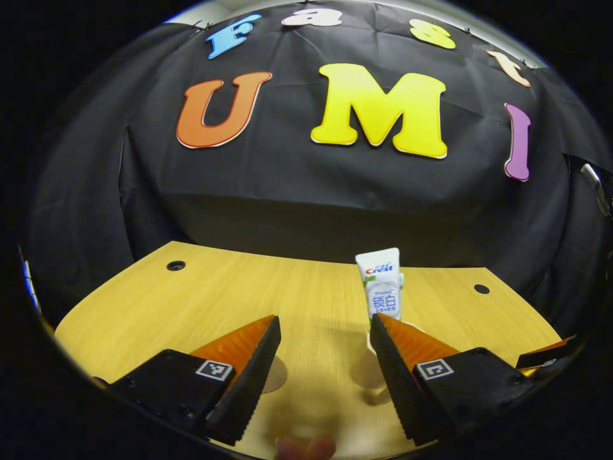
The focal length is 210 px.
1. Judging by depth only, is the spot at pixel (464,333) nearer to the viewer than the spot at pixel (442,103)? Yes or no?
Yes
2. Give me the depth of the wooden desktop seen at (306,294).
I'd say 428 millimetres.
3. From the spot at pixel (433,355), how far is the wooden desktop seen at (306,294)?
About 372 millimetres apart.
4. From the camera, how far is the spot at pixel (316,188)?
I'd say 510 millimetres.
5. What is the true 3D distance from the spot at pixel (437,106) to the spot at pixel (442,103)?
Somewhere around 29 millimetres.
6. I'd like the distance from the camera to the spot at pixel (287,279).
About 482 millimetres.
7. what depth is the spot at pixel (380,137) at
Looks like 446 millimetres.
